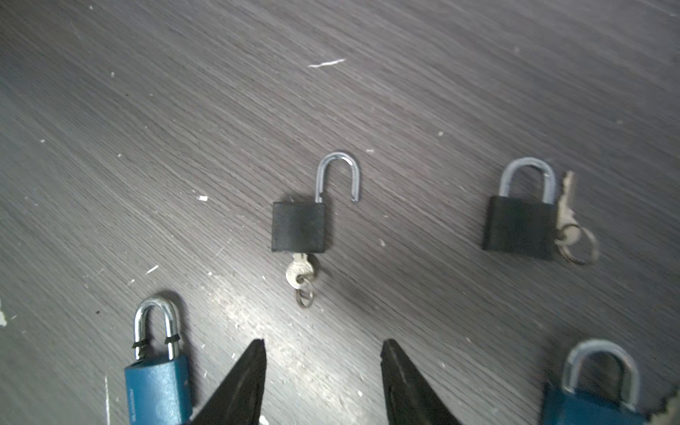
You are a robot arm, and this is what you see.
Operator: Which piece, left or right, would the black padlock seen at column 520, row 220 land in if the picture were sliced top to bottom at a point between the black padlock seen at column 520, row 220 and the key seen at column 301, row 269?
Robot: right
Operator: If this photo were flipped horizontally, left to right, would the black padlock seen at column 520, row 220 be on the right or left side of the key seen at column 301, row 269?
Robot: left
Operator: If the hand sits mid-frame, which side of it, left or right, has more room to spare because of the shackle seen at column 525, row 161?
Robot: left
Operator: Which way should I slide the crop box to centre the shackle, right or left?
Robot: right
